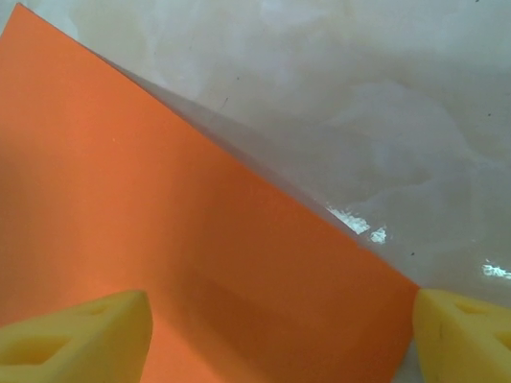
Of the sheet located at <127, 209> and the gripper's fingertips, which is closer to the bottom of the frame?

The gripper's fingertips

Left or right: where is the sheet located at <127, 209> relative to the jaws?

Left

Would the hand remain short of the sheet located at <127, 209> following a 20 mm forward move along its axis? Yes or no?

Yes

